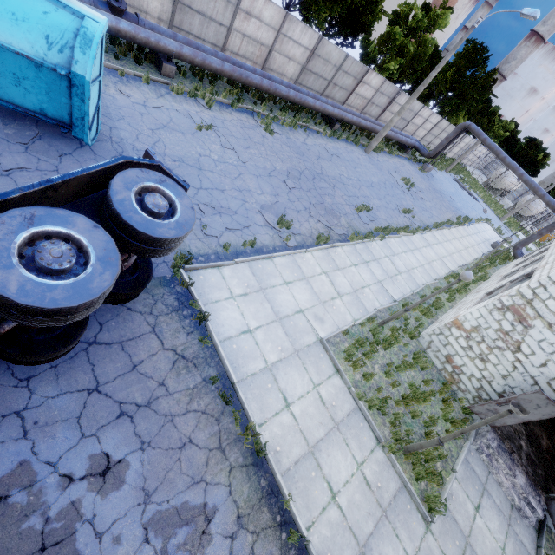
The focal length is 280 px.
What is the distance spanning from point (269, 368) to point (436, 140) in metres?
42.2

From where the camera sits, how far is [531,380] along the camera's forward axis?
8.56 metres

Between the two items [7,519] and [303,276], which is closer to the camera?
[7,519]

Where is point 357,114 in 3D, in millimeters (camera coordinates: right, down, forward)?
(6296, -12762, 21781)

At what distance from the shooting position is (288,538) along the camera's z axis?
5016mm

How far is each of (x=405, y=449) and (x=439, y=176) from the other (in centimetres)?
3300

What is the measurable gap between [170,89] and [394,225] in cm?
1313

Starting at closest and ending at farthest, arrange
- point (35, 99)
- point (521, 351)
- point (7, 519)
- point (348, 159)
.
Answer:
point (7, 519), point (35, 99), point (521, 351), point (348, 159)

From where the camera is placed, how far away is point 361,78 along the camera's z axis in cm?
2131

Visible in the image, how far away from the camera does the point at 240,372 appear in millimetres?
6344

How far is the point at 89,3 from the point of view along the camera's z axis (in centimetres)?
977

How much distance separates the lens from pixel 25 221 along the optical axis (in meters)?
2.99

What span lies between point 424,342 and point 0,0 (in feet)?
47.4

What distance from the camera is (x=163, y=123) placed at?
1005cm

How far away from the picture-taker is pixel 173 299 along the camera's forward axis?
21.2 feet

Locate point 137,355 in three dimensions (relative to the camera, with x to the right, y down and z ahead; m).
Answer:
(-2.74, 1.54, 5.43)

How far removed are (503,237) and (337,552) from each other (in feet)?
122

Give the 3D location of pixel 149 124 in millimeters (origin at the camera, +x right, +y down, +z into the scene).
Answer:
(-4429, -5300, 9609)

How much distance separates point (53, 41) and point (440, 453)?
43.4 ft

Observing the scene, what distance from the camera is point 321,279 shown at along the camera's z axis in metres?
9.80

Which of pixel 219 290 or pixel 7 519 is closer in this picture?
pixel 7 519

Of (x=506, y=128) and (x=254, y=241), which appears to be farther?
(x=506, y=128)

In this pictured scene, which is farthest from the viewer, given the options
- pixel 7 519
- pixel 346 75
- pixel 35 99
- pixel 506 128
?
pixel 506 128
